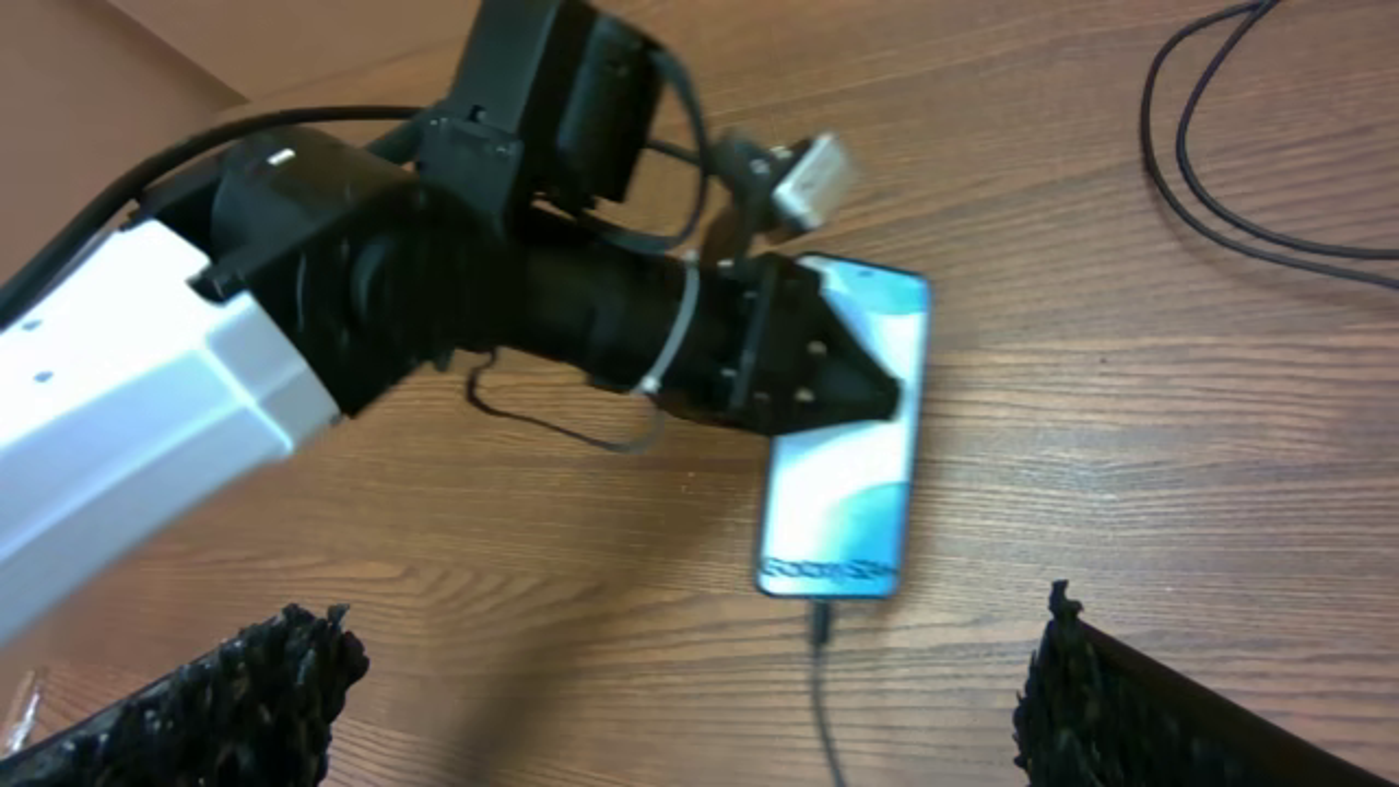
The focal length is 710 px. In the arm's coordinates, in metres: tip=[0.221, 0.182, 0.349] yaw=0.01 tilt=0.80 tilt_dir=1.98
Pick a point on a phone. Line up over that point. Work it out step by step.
Phone: pixel (838, 466)
Spot straight below the gripper: (926, 615)
Error right in the picture ≈ -0.022 m
Error up in the picture ≈ 0.067 m
Picture right, in the arm's axes = (cos(yaw), sin(yaw)) = (cos(0.01), sin(0.01)) = (1.000, 0.010)
Picture up, in the arm's axes = (-sin(yaw), cos(yaw)) = (-0.010, 1.000)
Move = error right × picture right + error up × picture up = -0.022 × (1.000, 0.010) + 0.067 × (-0.010, 1.000) = (-0.023, 0.067) m
Target = tip + move = (0.221, 0.182) + (-0.023, 0.067) = (0.198, 0.249) m
Distance to move = √((-0.023)² + 0.067²) = 0.071 m
Already lined up (within 0.02 m)? 0.071 ≥ 0.02, so no
